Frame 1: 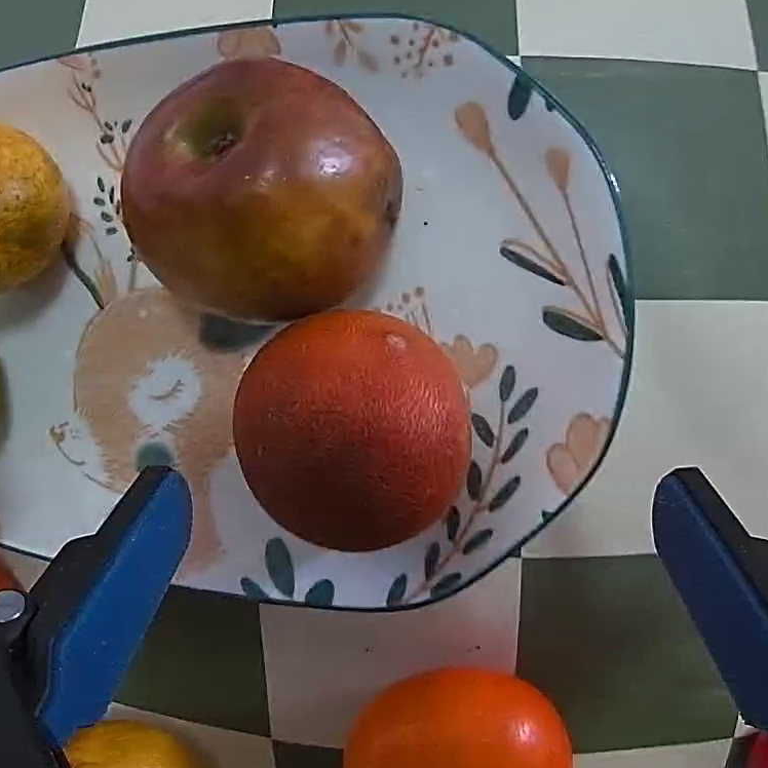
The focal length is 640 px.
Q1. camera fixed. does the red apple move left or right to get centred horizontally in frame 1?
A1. Right

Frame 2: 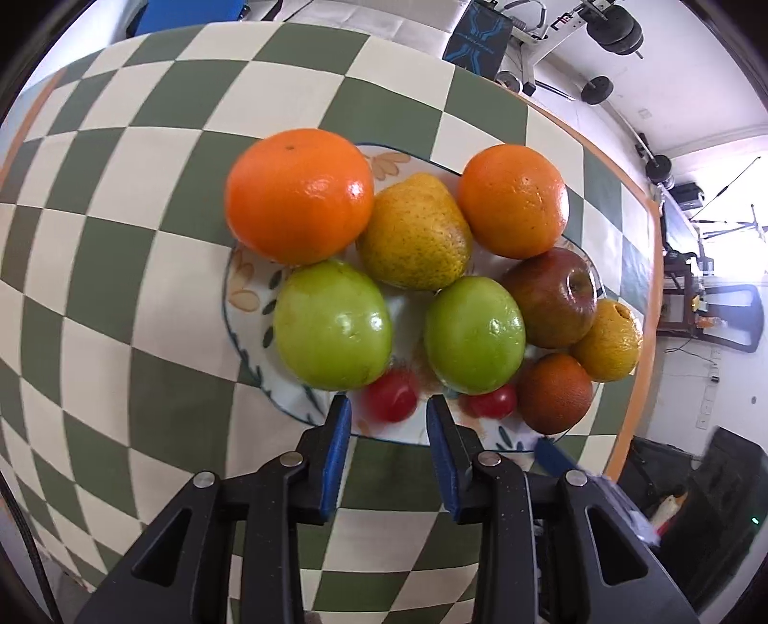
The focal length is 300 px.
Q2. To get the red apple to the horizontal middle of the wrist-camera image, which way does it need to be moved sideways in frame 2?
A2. Left

